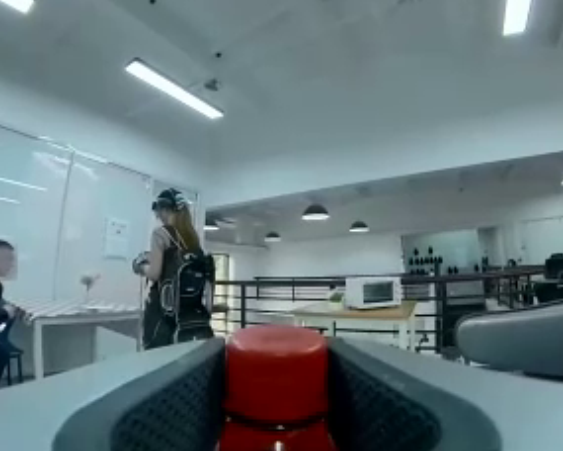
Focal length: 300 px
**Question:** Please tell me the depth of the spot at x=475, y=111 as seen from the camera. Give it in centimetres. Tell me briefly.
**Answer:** Looking through the camera, the spot at x=475, y=111 is about 297.8 centimetres away.

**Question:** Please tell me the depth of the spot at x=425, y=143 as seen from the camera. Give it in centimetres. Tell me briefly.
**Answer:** Looking through the camera, the spot at x=425, y=143 is about 323.4 centimetres away.

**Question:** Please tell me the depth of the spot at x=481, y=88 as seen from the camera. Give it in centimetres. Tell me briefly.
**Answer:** Looking through the camera, the spot at x=481, y=88 is about 295.1 centimetres away.

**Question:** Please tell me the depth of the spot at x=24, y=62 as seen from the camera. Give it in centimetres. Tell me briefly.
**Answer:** Looking through the camera, the spot at x=24, y=62 is about 226.7 centimetres away.

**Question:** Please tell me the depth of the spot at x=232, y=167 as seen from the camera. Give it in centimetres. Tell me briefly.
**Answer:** Looking through the camera, the spot at x=232, y=167 is about 456.0 centimetres away.

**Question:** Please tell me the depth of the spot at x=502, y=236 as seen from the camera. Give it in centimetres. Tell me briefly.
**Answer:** Looking through the camera, the spot at x=502, y=236 is about 551.8 centimetres away.

